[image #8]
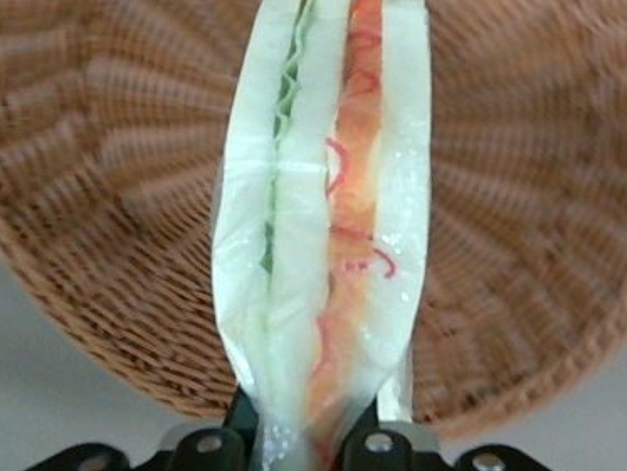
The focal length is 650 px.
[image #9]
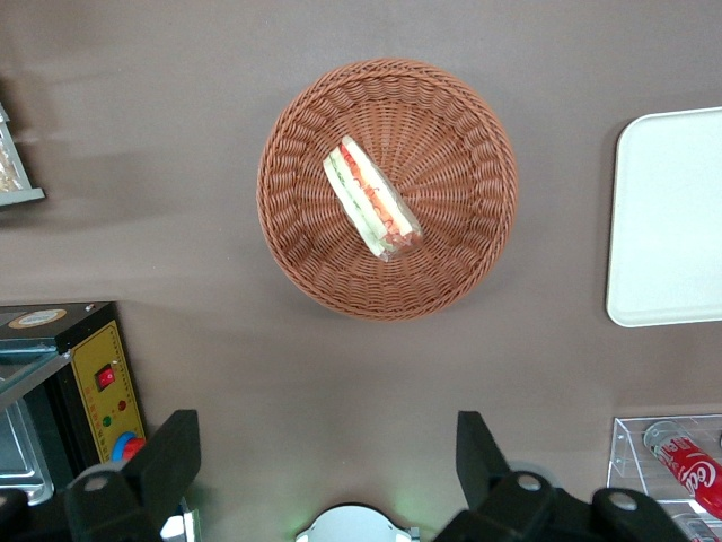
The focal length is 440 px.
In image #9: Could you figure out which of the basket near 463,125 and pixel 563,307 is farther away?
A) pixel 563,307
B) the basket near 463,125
A) pixel 563,307

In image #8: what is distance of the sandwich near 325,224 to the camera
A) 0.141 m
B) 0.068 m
A) 0.141 m

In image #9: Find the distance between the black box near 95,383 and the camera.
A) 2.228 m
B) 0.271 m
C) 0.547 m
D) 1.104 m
C) 0.547 m

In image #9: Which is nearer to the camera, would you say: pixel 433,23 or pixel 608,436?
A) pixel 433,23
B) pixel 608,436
A) pixel 433,23

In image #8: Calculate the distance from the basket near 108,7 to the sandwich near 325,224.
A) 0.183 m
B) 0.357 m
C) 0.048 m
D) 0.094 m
A) 0.183 m

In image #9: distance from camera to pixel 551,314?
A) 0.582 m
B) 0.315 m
A) 0.582 m

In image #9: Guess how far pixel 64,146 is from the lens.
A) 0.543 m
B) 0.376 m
A) 0.543 m

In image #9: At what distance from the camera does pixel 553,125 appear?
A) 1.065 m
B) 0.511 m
B) 0.511 m

